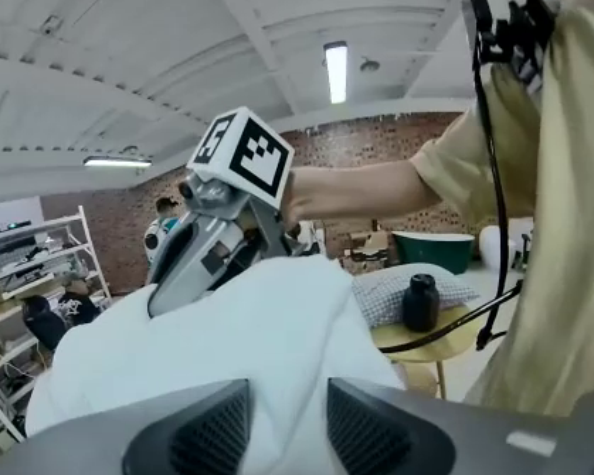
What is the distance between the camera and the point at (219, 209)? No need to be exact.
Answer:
I'd say 0.16 m.
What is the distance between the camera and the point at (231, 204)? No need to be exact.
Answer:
I'd say 0.16 m.
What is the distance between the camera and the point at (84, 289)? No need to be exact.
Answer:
I'd say 1.21 m.
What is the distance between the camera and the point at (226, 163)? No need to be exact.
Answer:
I'd say 0.15 m.
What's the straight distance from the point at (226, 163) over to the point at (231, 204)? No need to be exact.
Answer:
About 0.03 m apart.
